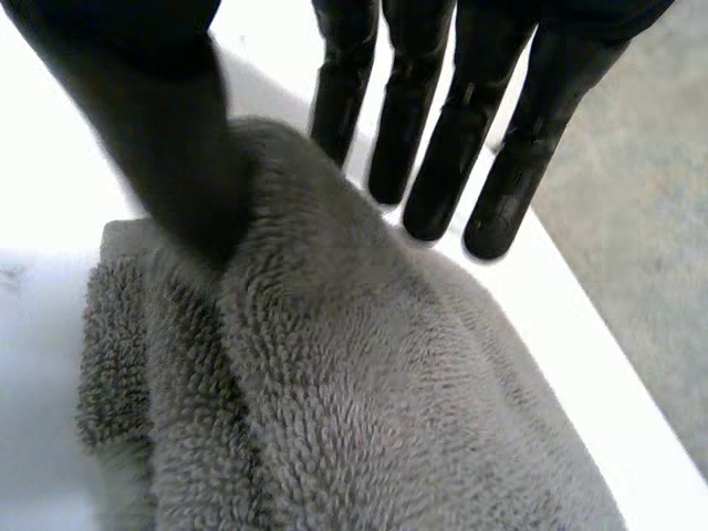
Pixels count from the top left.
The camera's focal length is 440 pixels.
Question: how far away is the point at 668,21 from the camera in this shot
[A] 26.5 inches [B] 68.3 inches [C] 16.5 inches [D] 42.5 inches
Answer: A

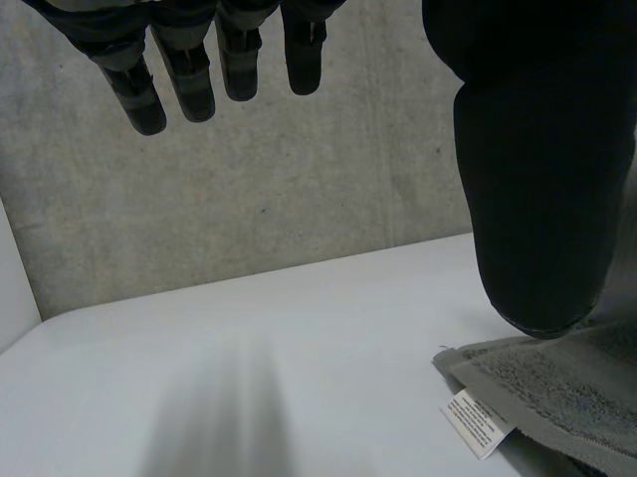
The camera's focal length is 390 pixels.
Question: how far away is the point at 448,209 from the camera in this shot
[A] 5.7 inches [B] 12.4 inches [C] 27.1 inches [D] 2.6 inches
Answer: C

